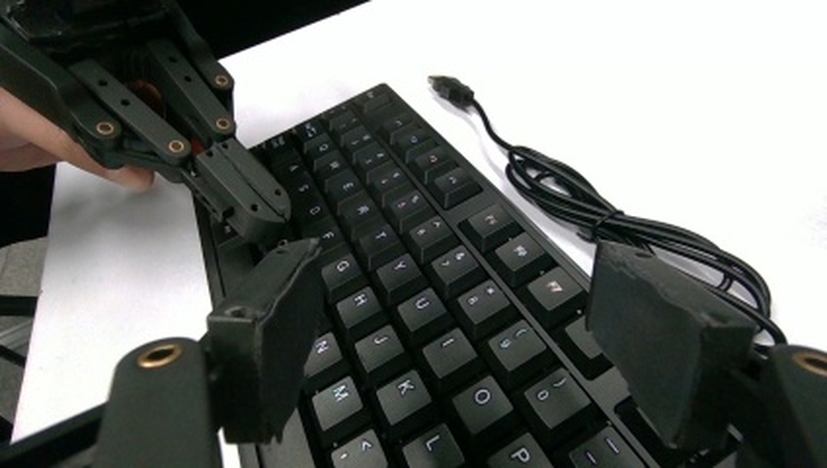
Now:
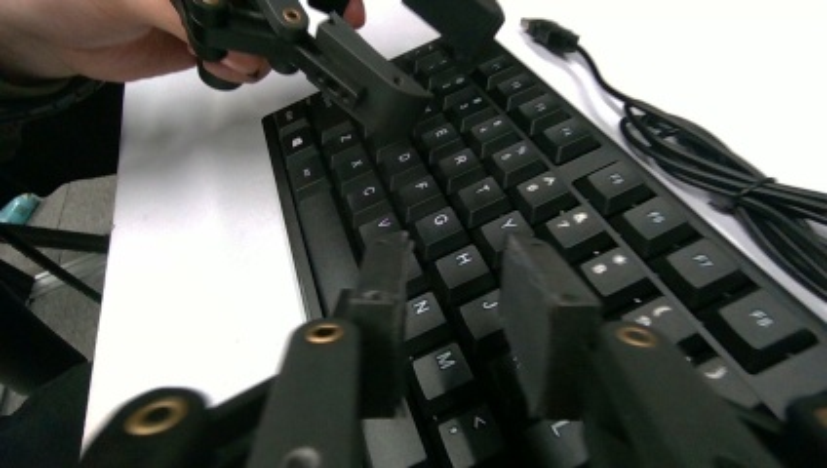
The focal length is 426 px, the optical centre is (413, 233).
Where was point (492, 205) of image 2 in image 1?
[388, 250]
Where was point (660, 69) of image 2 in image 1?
[543, 118]
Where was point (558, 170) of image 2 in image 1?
[446, 214]
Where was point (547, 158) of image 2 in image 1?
[437, 204]
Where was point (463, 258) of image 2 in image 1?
[360, 299]
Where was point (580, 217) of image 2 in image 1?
[460, 255]
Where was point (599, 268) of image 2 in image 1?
[473, 299]
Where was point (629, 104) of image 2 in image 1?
[512, 151]
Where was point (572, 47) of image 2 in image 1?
[468, 102]
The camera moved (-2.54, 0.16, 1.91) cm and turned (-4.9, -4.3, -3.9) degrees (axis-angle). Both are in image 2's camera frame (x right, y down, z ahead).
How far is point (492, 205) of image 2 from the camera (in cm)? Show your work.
Same point in image 1: (388, 250)
Lens distortion: small
With the camera's turn undone = (388, 250) rotated by (4.9, 4.3, 3.9) degrees = (420, 213)
Parallax in x = 420 - 492 = -72 px
Pixels from centre = 420 - 413 = 7 px
Depth = (focal length · move right - pixels from centre · move ahead) / parallax = (426 · (-2.54) - 7 · 1.91) / (-72) = (-1082.04 - 13.37) / (-72) = -1095.41 / (-72) = 15.2 cm
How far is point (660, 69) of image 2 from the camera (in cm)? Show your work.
Same point in image 1: (543, 118)
Lens distortion: small
With the camera's turn undone = (543, 118) rotated by (4.9, 4.3, 3.9) degrees = (592, 85)
Parallax in x = 592 - 660 = -68 px
Pixels from centre = 592 - 413 = 179 px
Depth = (focal length · move right - pixels from centre · move ahead) / parallax = (426 · (-2.54) - 179 · 1.91) / (-68) = (-1082.04 - 341.89) / (-68) = -1423.93 / (-68) = 20.9 cm
